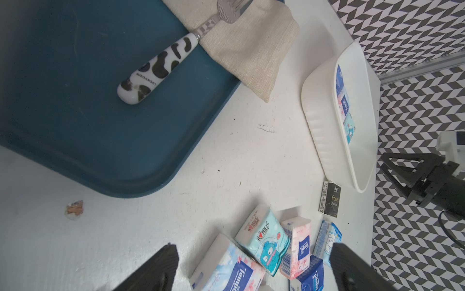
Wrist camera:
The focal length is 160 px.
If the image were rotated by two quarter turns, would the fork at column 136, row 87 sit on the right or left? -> right
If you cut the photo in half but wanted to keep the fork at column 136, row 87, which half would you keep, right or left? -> left
